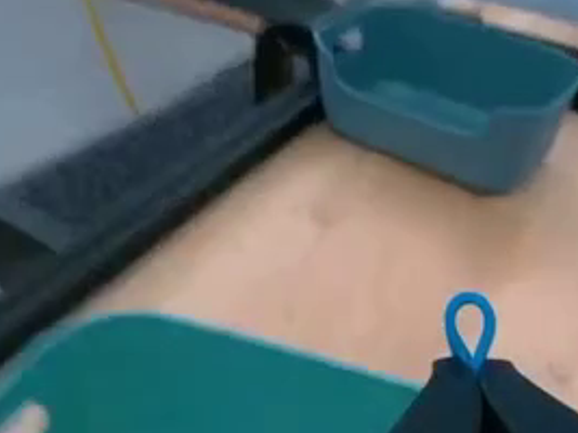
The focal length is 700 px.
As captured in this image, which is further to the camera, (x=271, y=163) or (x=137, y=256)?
(x=271, y=163)

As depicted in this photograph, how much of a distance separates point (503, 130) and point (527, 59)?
0.301ft

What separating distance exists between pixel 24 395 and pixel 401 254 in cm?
19.7

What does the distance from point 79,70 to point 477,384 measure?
2.633 metres

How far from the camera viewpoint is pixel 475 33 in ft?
1.521

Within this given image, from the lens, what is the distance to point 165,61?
2651 mm

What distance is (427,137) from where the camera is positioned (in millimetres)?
402

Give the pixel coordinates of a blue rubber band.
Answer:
[466, 332]

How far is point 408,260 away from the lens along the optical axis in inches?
13.98

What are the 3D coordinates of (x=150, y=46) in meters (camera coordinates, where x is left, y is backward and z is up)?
(0.486, -2.750, 0.613)

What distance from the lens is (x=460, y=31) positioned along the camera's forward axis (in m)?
0.470

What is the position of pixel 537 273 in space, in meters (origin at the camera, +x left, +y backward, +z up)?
(-0.129, -0.347, -0.029)

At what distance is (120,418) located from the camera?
0.821ft

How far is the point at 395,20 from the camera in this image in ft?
1.597

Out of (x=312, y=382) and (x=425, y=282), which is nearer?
(x=312, y=382)

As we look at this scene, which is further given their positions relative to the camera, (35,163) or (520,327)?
(35,163)

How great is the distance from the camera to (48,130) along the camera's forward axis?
2.233m

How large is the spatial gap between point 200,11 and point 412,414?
2.962 meters
